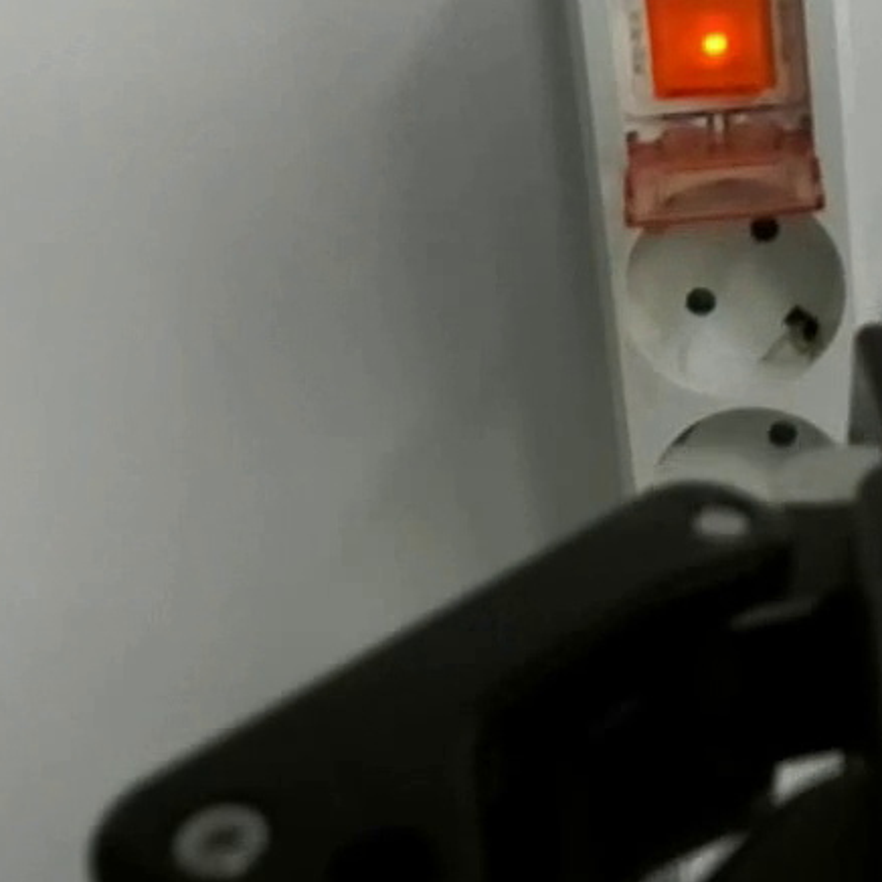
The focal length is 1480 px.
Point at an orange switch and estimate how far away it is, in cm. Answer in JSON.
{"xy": [711, 53], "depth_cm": 27.5}
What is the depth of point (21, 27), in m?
0.309
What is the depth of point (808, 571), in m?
0.124
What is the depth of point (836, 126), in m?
0.276
